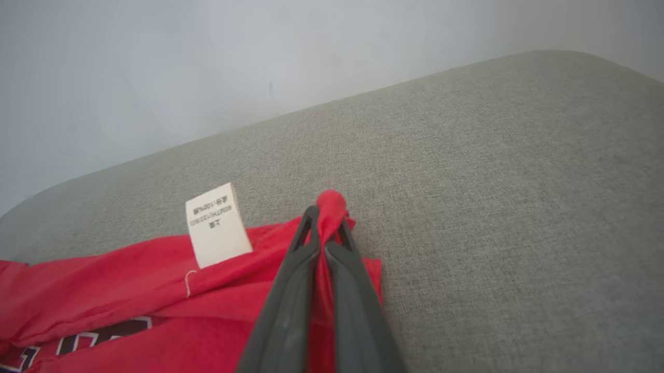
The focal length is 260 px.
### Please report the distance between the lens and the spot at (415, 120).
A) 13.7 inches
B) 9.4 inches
B

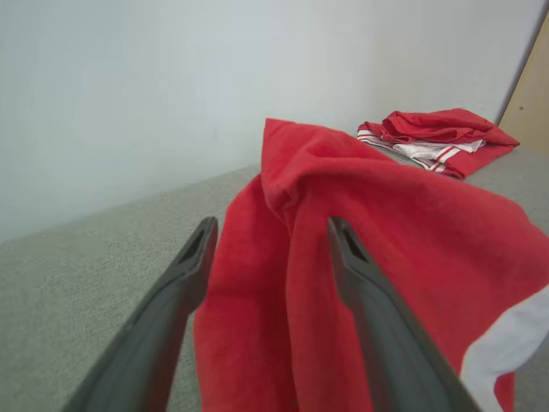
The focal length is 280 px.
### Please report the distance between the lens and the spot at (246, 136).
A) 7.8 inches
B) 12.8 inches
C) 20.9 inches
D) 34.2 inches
C

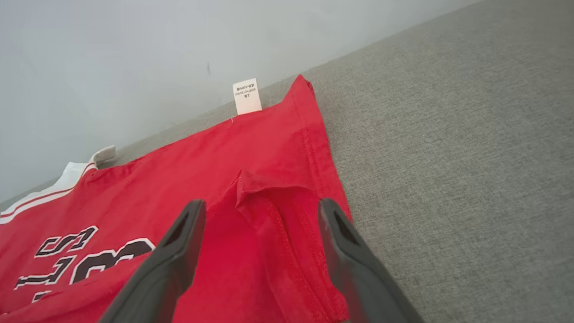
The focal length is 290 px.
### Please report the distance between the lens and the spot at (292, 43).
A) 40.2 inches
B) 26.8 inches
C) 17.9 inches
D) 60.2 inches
C

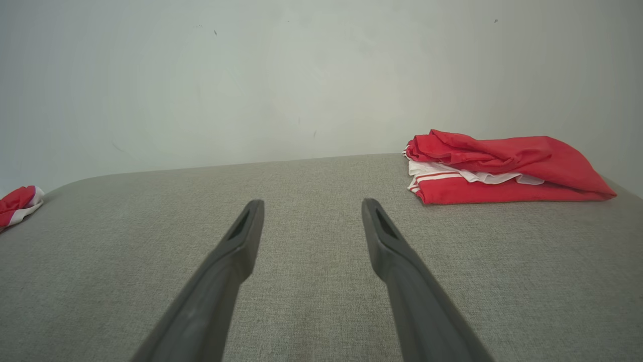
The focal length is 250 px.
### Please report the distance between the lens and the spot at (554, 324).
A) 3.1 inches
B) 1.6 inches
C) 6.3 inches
C

